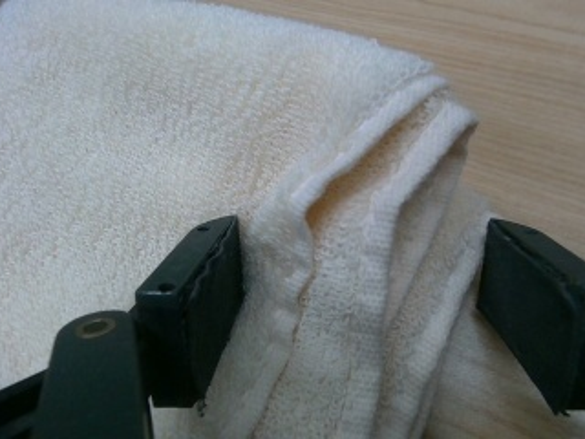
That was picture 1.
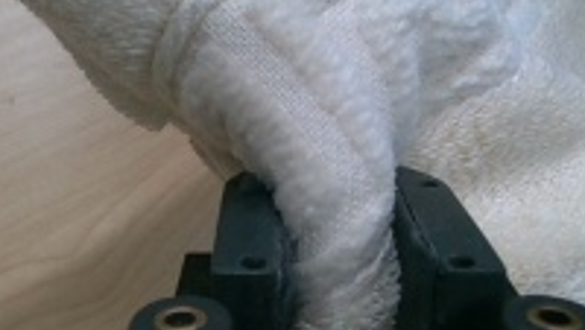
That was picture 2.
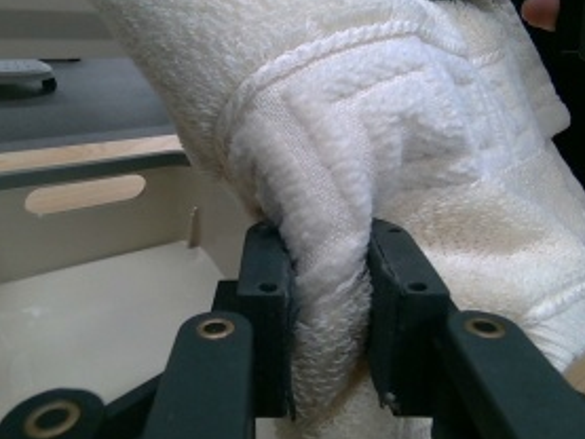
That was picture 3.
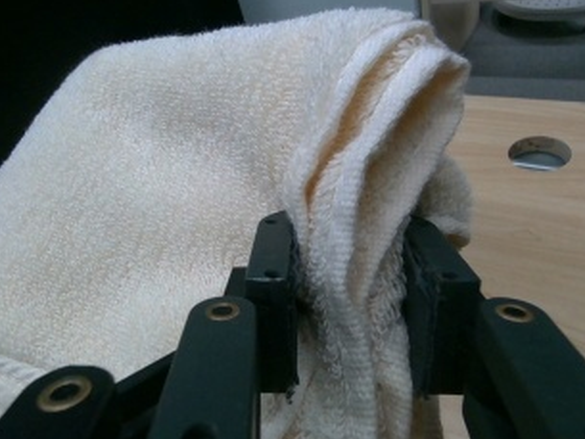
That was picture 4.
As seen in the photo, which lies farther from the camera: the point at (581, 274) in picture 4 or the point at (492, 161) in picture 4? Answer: The point at (492, 161) in picture 4.
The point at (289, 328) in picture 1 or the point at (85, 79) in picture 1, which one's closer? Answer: The point at (289, 328) in picture 1.
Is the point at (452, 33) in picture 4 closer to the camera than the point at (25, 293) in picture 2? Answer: No.
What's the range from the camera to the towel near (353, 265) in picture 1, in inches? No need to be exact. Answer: 3in.
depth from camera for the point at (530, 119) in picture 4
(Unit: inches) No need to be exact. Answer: 15in.
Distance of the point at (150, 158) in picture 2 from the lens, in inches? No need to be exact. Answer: 12in.
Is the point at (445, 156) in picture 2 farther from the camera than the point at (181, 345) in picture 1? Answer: Yes.
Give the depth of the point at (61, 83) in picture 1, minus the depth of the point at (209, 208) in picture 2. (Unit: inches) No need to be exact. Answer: -7in.
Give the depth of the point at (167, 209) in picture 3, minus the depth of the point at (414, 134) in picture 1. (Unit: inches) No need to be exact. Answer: 12in.
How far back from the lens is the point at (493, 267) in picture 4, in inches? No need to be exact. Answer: 12in.
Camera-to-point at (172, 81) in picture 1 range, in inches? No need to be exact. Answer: 4in.
